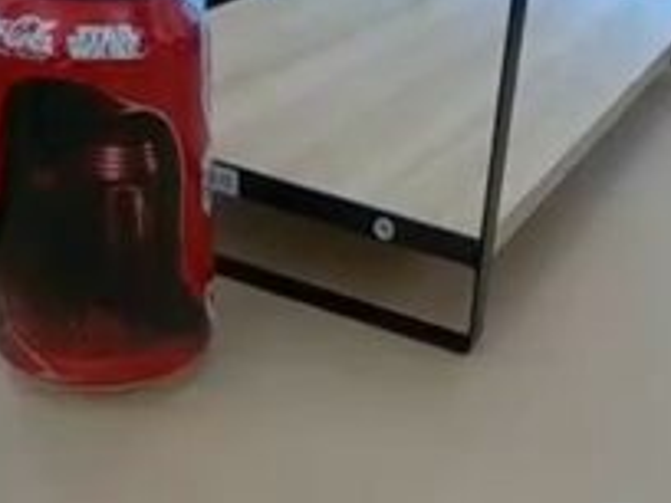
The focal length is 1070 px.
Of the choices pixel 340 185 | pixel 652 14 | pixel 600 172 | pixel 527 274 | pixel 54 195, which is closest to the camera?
pixel 54 195

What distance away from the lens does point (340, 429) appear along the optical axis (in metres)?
0.33

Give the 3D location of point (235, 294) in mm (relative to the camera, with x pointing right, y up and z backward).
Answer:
(-34, -16, -399)

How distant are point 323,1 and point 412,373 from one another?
10.80 inches

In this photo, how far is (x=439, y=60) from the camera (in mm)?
510

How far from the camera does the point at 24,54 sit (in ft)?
0.93

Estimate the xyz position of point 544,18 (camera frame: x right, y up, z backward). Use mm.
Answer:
(118, 130, -601)

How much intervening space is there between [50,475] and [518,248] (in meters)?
0.22

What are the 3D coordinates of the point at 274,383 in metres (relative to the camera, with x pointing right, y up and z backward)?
(-0.018, -0.043, -0.353)

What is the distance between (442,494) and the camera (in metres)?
0.31

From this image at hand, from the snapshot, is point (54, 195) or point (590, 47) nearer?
point (54, 195)

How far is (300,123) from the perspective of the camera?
426 mm

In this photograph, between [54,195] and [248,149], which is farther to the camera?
[248,149]

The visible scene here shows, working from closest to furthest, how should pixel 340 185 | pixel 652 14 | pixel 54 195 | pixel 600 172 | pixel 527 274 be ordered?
pixel 54 195 → pixel 340 185 → pixel 527 274 → pixel 600 172 → pixel 652 14

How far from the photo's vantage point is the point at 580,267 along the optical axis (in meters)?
0.43

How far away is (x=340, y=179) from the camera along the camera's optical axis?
1.251ft

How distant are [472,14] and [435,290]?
261 millimetres

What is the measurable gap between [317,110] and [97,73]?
0.17 metres

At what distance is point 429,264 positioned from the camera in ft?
1.24

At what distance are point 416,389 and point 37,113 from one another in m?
0.14

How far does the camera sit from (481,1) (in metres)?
0.61

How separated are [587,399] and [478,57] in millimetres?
221

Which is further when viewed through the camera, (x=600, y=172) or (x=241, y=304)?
(x=600, y=172)
